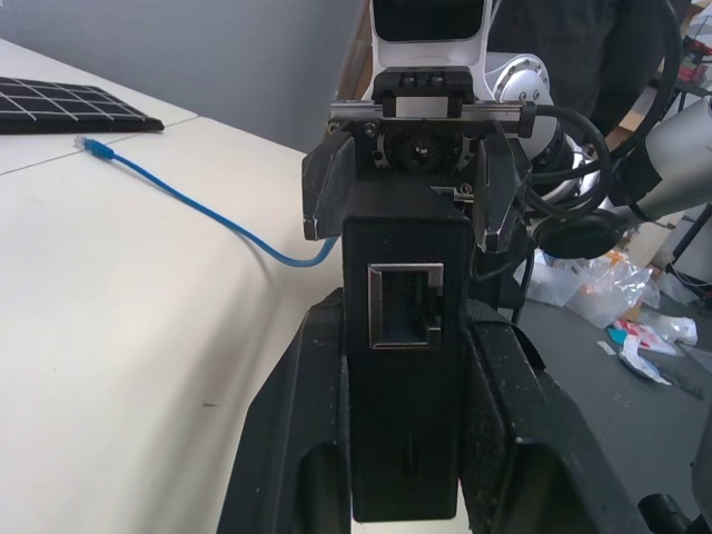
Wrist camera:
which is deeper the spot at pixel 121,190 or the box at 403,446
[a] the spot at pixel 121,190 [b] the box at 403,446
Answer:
a
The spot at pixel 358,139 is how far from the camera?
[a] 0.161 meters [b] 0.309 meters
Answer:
a
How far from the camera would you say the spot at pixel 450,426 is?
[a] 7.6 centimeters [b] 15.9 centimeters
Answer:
a
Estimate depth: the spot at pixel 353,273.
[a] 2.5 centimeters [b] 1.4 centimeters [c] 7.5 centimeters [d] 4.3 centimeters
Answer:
c
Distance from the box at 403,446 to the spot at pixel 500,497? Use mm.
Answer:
20 millimeters.
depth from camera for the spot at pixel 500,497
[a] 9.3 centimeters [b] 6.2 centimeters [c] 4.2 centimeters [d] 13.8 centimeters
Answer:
b
